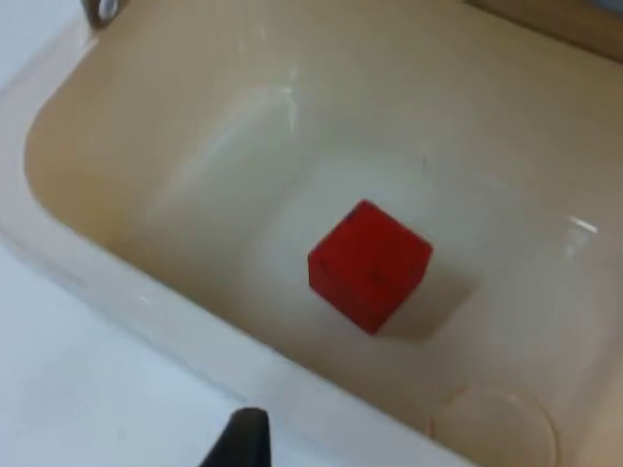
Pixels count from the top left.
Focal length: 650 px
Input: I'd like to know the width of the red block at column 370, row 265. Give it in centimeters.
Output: 5.9
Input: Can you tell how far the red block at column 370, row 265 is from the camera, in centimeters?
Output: 35.5
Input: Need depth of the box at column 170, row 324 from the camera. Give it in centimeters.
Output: 25.5
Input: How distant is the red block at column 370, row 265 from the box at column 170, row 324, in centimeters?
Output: 13.6
